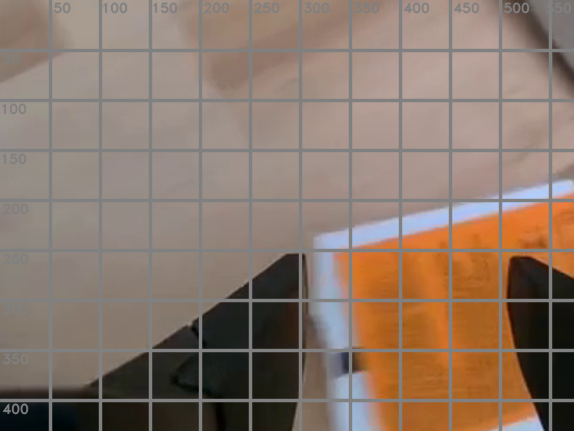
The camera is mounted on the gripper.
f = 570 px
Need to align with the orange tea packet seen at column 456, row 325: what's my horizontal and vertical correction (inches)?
Translate 0.6 inches right and 1.2 inches down.
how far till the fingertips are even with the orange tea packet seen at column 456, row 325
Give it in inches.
1.3 inches ahead.
